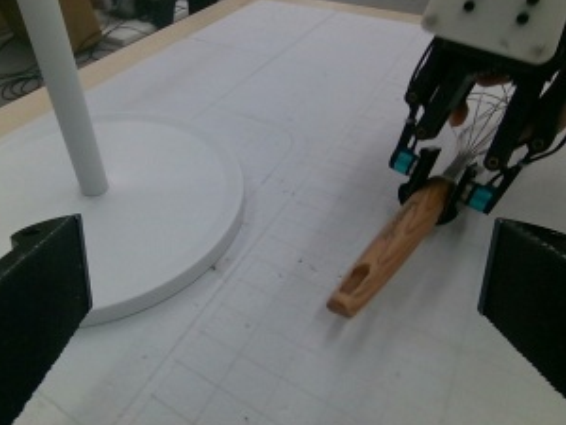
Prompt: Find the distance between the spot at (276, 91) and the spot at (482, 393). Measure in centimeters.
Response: 32.0 centimeters

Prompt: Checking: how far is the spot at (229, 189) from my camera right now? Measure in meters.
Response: 0.284 meters

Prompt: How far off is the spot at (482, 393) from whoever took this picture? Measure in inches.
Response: 7.9 inches

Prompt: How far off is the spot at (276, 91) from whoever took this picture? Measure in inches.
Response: 16.6 inches

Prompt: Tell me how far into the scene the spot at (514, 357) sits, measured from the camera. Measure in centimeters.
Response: 21.7 centimeters

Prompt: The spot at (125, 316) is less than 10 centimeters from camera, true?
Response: no

